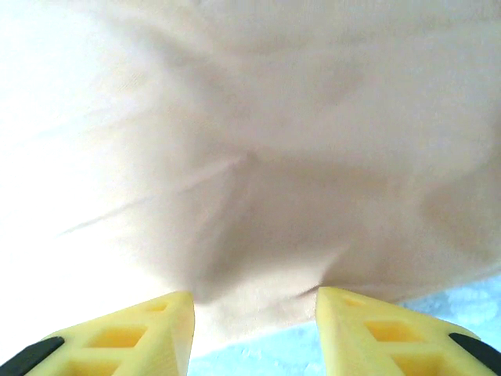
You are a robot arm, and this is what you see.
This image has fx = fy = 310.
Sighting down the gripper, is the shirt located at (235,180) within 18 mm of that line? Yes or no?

No

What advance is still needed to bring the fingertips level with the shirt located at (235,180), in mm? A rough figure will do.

13

